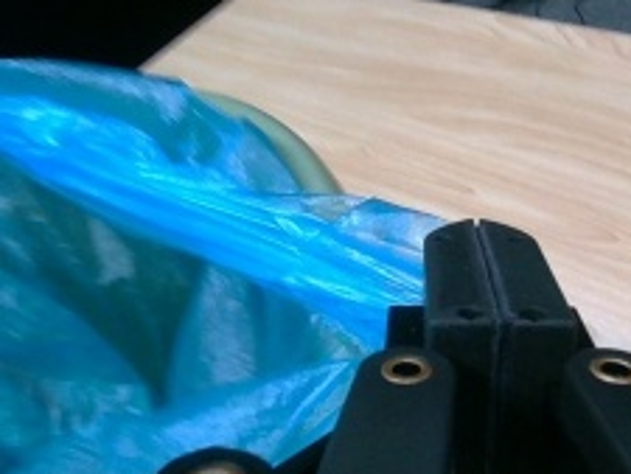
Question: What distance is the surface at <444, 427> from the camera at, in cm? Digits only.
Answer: 6.1

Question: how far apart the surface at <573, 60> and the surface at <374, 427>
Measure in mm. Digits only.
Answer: 452

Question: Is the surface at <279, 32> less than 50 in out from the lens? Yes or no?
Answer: yes

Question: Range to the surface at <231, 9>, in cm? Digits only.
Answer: 68.6

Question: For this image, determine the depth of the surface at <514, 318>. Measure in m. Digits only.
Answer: 0.077

